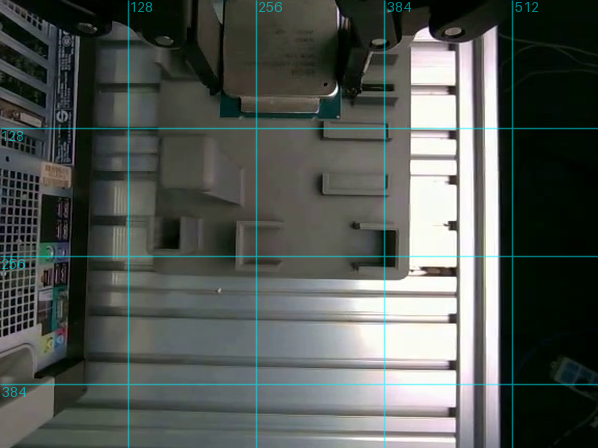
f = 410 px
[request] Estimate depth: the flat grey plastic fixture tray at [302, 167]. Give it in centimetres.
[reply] 35.1 cm
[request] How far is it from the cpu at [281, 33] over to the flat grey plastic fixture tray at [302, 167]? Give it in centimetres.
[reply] 20.5 cm
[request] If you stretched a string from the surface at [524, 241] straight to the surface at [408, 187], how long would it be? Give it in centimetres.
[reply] 99.9 cm
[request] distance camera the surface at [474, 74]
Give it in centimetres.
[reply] 35.7 cm
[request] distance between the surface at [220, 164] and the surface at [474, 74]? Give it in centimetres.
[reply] 25.3 cm
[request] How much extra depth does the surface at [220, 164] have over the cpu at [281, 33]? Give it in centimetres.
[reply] 9.4 cm
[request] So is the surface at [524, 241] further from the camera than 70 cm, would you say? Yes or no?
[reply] Yes
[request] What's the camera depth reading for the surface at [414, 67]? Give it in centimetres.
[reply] 35.8 cm
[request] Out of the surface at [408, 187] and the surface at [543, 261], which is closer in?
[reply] The surface at [408, 187]
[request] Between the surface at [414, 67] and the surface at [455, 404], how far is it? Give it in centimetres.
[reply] 29.4 cm
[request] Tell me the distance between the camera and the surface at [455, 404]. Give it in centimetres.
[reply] 35.0 cm
